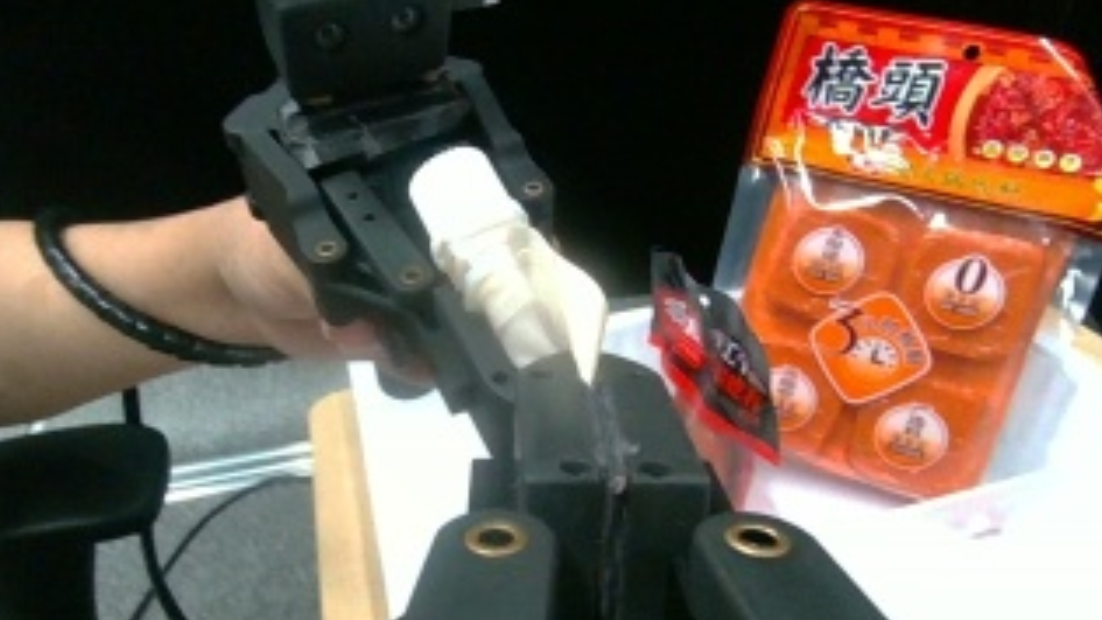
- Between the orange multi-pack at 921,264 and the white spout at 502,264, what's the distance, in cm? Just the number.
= 33
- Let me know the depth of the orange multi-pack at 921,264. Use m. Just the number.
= 0.39
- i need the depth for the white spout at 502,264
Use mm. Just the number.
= 141
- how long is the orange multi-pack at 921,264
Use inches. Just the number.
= 9
